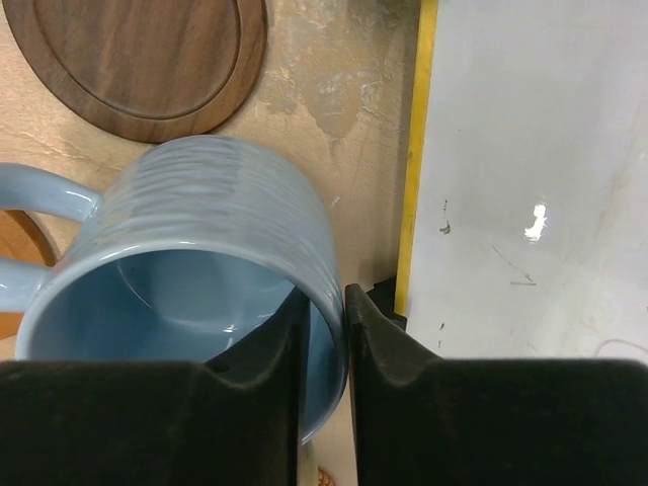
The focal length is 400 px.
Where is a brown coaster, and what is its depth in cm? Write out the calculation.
Position in the image: (156, 71)
Edge pixels: (34, 71), (259, 71)
Apparent span = 259 - 34 = 225 px
Physical span ≈ 8.2 cm
Distance = focal length * physical span / apparent span = 400 * 8.2 / 225 = 14.6 cm
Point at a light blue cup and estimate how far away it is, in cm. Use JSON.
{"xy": [206, 232], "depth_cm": 10.0}
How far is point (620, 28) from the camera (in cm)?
11.9
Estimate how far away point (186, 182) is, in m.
0.120
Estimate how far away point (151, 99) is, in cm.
15.5
